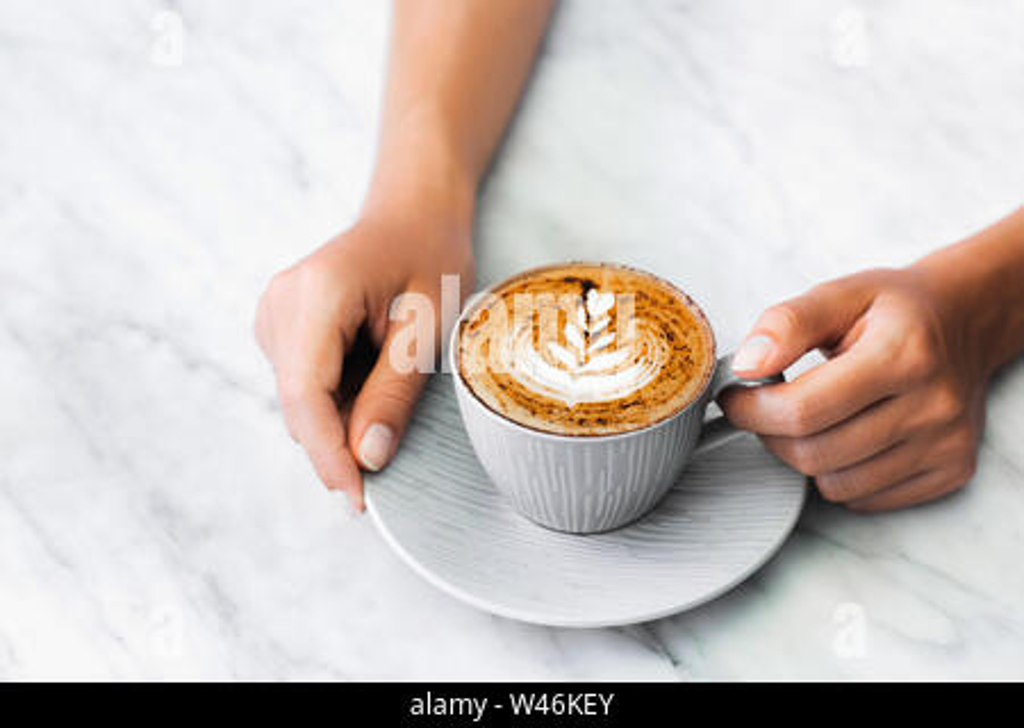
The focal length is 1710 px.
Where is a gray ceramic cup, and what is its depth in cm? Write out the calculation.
Location: (592, 458)
Opposite edges: (481, 462), (740, 433)
Apparent size = sqrt((740 - 481)^2 + (462 - 433)^2) = 261 px
Real size ≈ 9.0 cm
Distance = focal length * real size / apparent size = 1710 * 9.0 / 261 = 59.0 cm
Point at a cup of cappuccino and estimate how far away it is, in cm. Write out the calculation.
Location: (588, 392)
Opposite edges: (451, 346), (736, 435)
Apparent size = sqrt((736 - 451)^2 + (435 - 346)^2) = 299 px
Real size ≈ 10.4 cm
Distance = focal length * real size / apparent size = 1710 * 10.4 / 299 = 59.5 cm
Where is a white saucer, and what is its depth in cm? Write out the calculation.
Location: (576, 567)
Opposite edges: (372, 513), (781, 544)
Apparent size = sqrt((781 - 372)^2 + (544 - 513)^2) = 410 px
Real size ≈ 14.4 cm
Distance = focal length * real size / apparent size = 1710 * 14.4 / 410 = 60.1 cm
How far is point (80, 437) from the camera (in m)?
0.660
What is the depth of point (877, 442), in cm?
60.9
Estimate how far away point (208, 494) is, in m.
0.640
